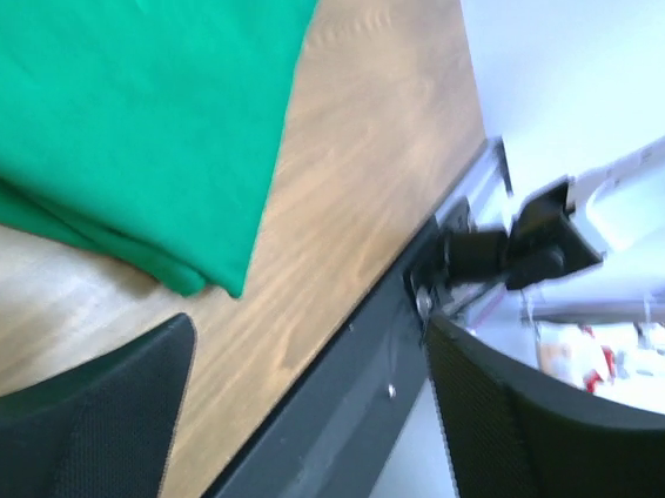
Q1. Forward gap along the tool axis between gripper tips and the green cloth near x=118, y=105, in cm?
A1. 9.2 cm

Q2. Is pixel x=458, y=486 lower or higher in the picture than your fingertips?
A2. Lower

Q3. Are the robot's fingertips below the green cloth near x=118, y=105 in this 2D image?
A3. Yes

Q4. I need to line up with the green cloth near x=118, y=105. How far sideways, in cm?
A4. Left 8.0 cm

